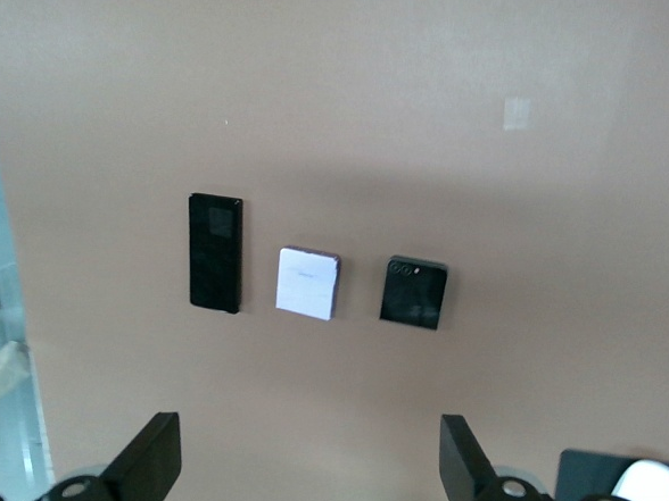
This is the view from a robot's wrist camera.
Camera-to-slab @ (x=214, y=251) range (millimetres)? 586 millimeters.
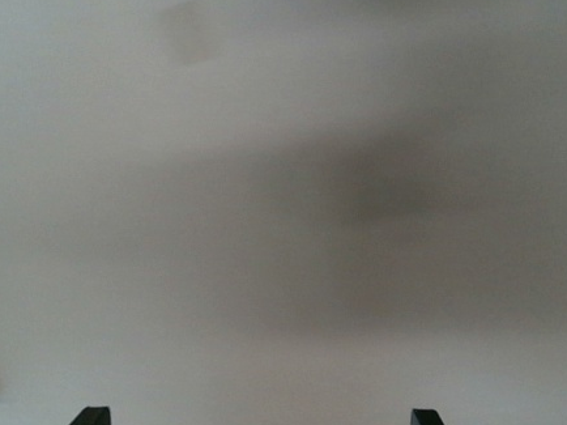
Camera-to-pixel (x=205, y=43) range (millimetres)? 272 millimeters.
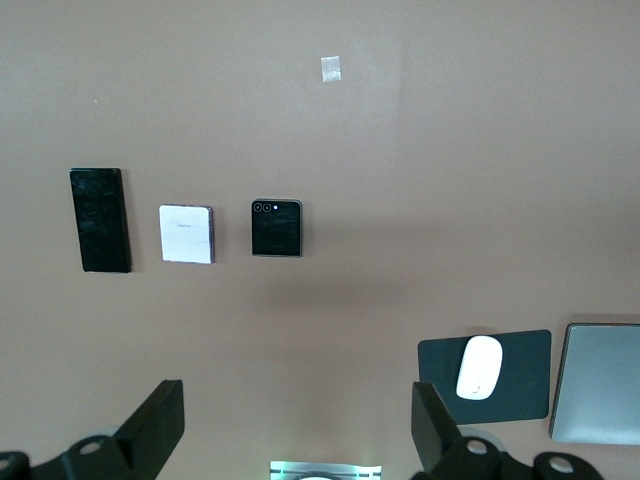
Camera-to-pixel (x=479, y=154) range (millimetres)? 534 millimeters.
